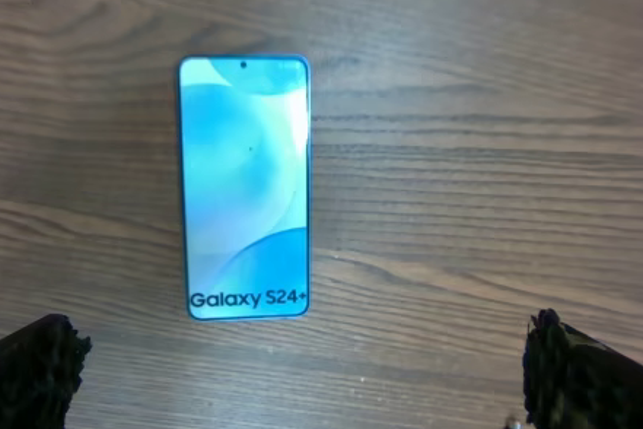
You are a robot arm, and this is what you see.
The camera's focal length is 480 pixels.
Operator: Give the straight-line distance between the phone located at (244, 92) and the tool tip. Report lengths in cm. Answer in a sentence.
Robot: From the fingertips, the distance to the phone located at (244, 92) comes to 19.4 cm.
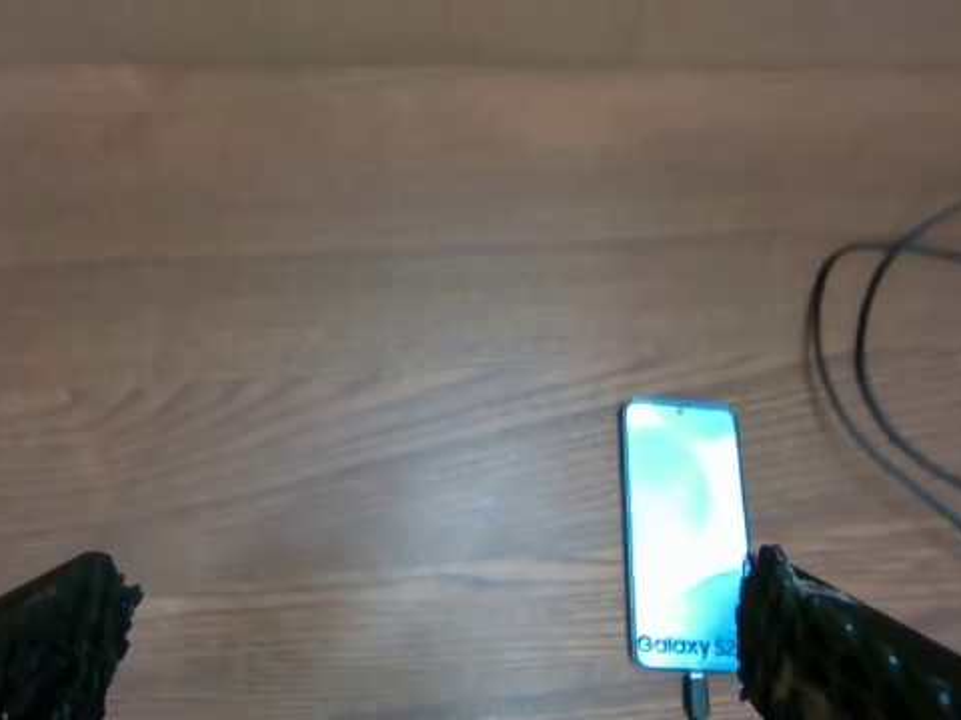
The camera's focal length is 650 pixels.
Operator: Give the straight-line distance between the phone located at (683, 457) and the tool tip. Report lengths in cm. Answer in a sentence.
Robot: From the fingertips, the distance to the phone located at (683, 457) comes to 34.8 cm.
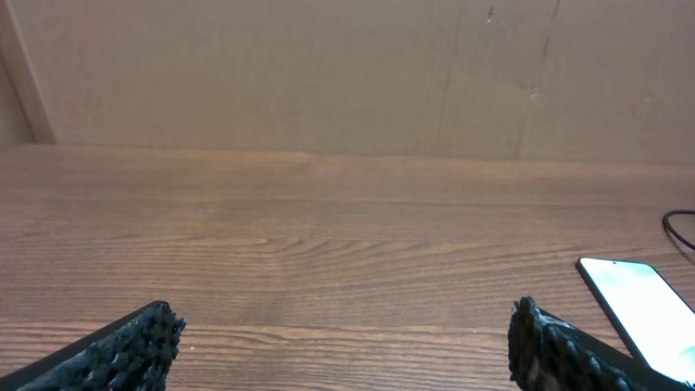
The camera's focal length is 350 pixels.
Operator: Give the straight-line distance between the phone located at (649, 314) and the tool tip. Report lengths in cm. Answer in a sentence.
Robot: From the fingertips, the distance to the phone located at (649, 314) comes to 35.7 cm.
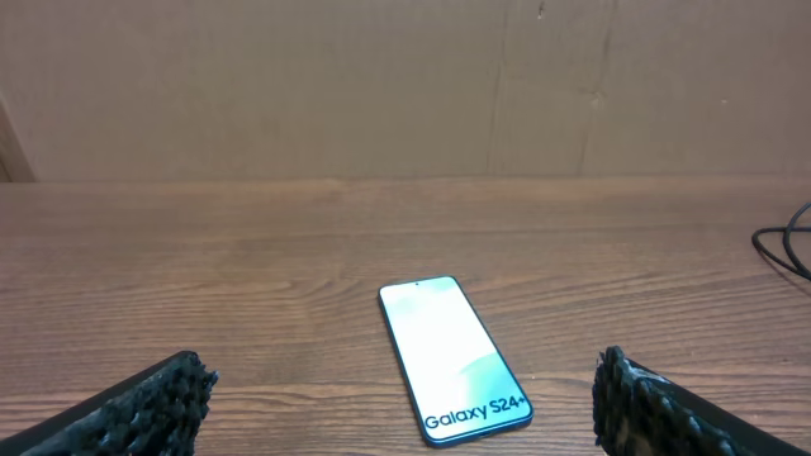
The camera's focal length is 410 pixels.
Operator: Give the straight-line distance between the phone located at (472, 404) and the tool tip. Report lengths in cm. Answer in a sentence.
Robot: From the fingertips, the distance to the phone located at (472, 404) comes to 19.9 cm.
